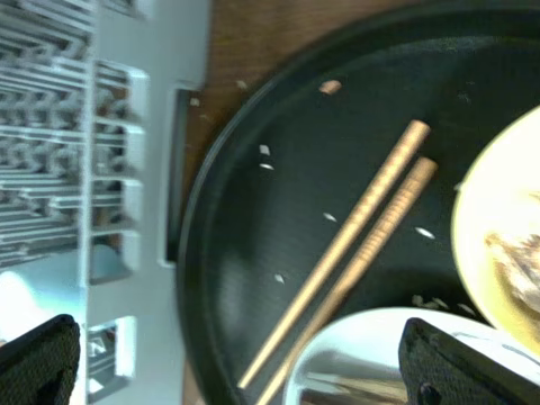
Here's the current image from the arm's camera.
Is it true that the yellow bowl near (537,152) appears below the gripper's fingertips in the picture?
no
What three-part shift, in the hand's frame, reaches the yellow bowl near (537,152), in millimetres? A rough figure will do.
134 mm to the right, then 24 mm up, then 86 mm forward
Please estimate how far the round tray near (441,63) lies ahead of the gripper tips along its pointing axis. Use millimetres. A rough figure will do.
148 mm
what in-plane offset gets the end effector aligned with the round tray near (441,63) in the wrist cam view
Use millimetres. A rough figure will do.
114 mm to the right, then 57 mm up
